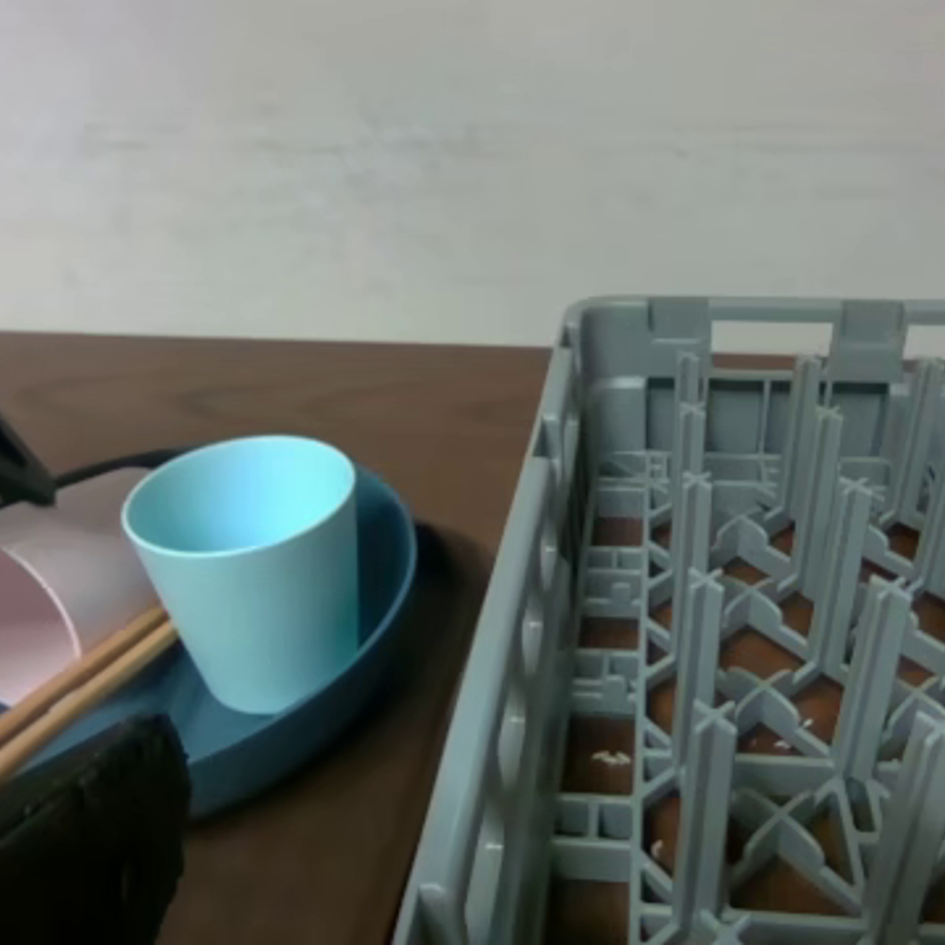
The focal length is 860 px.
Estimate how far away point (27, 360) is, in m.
0.610
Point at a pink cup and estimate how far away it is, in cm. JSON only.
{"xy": [48, 589], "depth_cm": 29.4}
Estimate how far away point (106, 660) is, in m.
0.291
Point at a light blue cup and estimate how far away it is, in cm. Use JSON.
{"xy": [240, 510], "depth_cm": 31.6}
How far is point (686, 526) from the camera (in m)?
0.297
